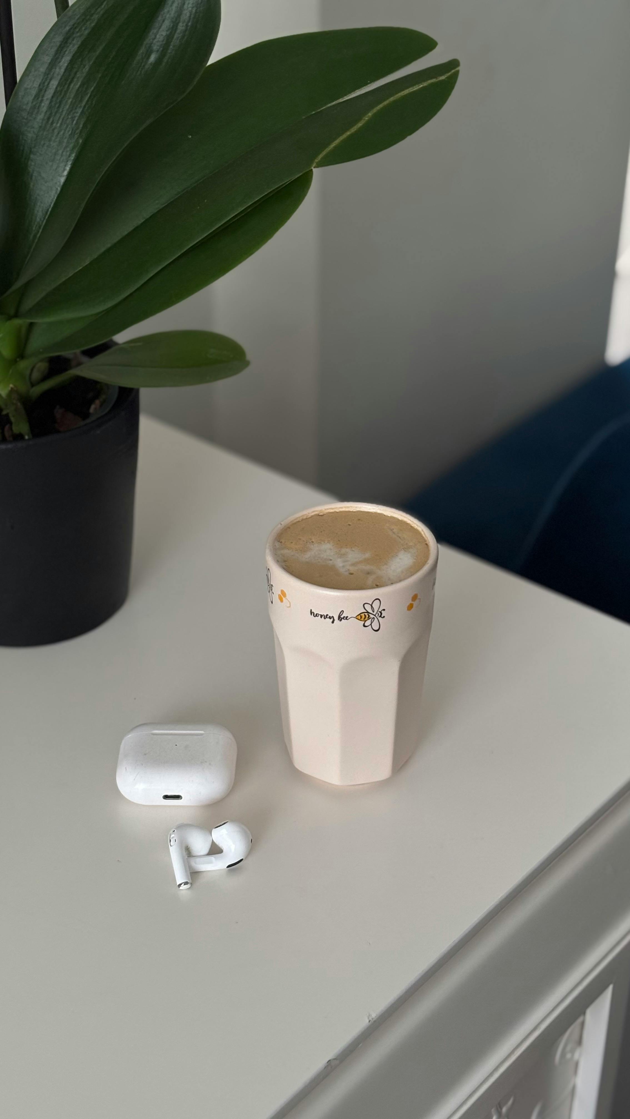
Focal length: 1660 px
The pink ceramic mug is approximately 71 mm in width.
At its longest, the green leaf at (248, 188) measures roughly 250 mm.
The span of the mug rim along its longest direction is 85 mm.
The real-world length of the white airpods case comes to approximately 60 mm.
